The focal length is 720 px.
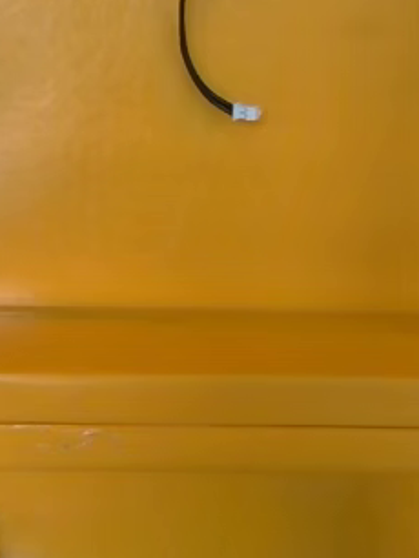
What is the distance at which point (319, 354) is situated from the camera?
9.15 inches

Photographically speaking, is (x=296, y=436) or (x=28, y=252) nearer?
(x=296, y=436)

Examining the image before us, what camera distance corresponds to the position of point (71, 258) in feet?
0.84

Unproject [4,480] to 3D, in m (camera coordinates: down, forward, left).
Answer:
(0.078, 0.266, 0.079)

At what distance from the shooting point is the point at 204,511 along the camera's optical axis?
0.28 meters

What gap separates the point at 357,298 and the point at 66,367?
121 millimetres

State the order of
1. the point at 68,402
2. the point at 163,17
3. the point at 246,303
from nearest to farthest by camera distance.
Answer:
the point at 68,402 < the point at 163,17 < the point at 246,303

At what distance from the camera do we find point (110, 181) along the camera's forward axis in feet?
0.83

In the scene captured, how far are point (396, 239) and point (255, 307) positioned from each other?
5.6 centimetres

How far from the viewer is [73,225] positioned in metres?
0.26

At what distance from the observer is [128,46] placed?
0.811 feet

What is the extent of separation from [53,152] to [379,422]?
5.47 inches

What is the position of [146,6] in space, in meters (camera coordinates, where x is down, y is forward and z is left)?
(-0.090, 0.246, 0.021)

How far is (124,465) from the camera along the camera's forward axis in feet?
0.68

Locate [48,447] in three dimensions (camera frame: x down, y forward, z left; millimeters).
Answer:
(49, 202, 47)

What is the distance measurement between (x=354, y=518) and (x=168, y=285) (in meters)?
0.12

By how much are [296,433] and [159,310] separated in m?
0.07

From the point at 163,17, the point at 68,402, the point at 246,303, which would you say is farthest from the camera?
the point at 246,303

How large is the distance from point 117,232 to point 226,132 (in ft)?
0.17

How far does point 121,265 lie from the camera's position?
260mm

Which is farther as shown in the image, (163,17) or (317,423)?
(163,17)

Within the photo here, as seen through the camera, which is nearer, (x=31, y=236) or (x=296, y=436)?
(x=296, y=436)

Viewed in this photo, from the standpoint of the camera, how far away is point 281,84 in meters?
0.26
